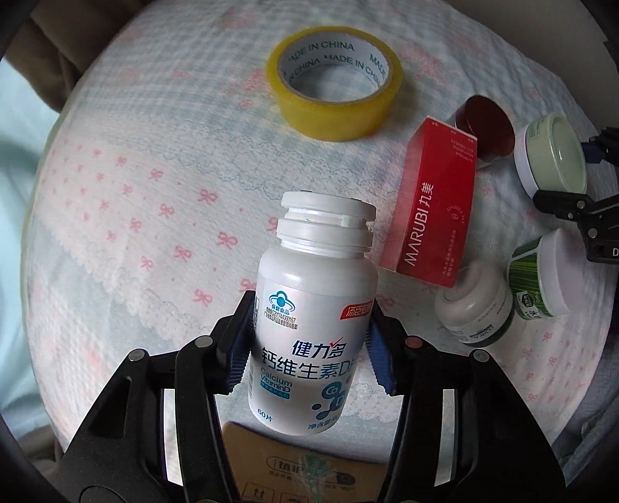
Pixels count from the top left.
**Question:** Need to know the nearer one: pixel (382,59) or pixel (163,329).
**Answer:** pixel (382,59)

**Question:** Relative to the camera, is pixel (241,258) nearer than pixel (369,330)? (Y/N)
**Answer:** N

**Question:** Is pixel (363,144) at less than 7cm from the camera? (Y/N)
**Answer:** N

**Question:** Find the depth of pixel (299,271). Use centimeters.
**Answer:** 8.1

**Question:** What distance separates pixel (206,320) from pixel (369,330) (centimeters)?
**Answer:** 12.5

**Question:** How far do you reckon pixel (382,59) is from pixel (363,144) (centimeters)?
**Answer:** 7.2

